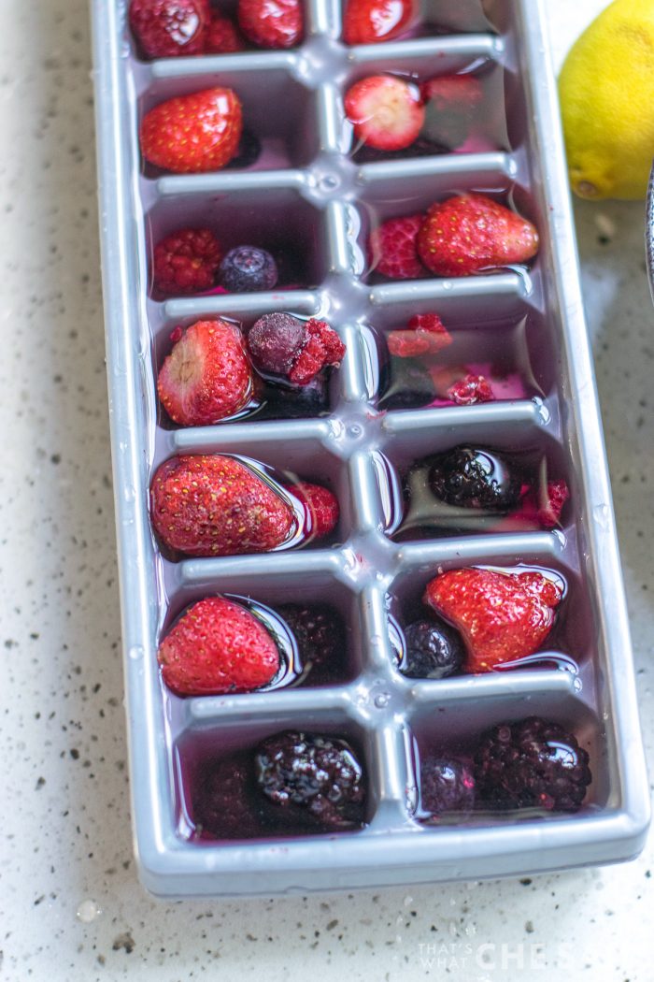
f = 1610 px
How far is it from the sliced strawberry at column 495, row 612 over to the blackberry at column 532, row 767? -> 3.4 centimetres
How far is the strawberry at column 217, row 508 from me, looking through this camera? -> 35.0 centimetres
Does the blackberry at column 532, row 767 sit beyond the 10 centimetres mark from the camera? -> Yes
